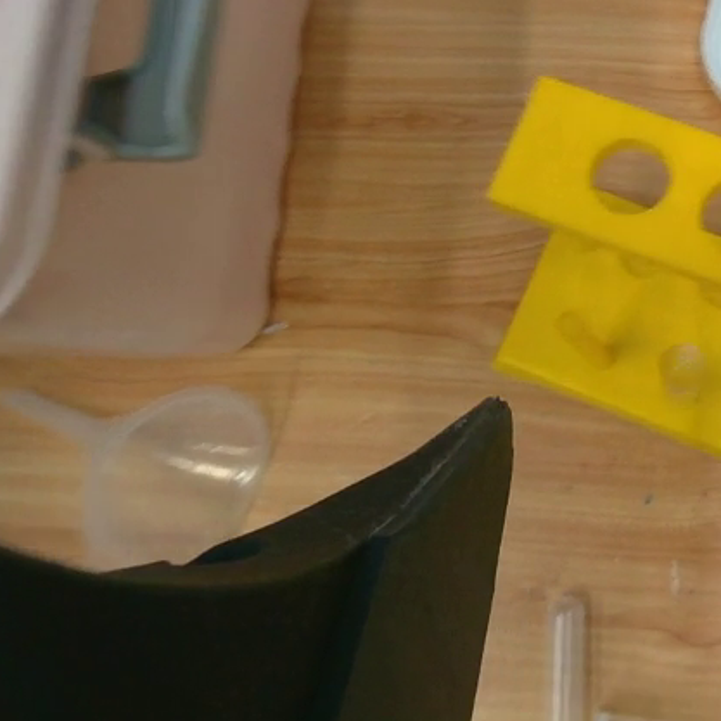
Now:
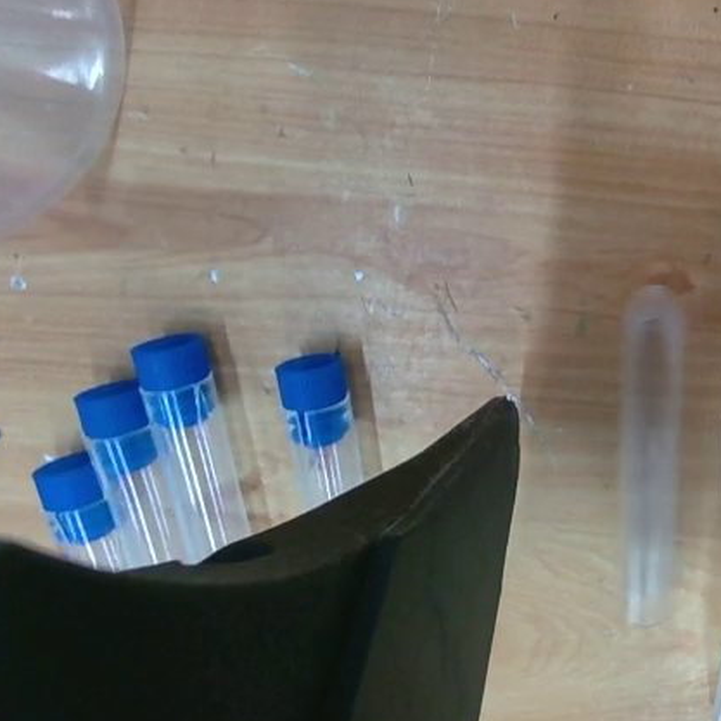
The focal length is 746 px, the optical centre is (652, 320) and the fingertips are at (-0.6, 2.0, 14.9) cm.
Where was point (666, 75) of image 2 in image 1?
[532, 479]
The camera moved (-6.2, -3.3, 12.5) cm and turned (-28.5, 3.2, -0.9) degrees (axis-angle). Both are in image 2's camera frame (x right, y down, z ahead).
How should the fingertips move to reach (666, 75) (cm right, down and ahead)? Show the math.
Match in image 1: (532, 479)
Lens distortion: small
Without the rotation = (532, 479) rotated by (28.5, -3.2, 0.9) degrees = (485, 97)
Parallax in x = 485 - 666 = -181 px
Pixels from centre = 485 - 652 = -167 px
Depth = (focal length * move right - pixels from centre * move ahead) / parallax = (746 * (-6.2) - (-167) * 12.5) / (-181) = (-4625.2 - (-2087.5)) / (-181) = -2537.7 / (-181) = 14.0 cm
Right of the camera = (x - centre x) * depth / focal length = (666 - 652) * 14.0 / 746 = 0.3 cm
Down from the camera = (y - centre y) * depth / focal length = (75 - 320) * 14.0 / 746 = -4.6 cm
From the fingertips = (right, down, depth) - fingertips = (0.3, -4.6, 14.0) - (-0.6, 2.0, 14.9) = (0.9, -6.6, -0.9) cm
Between the fingers? no
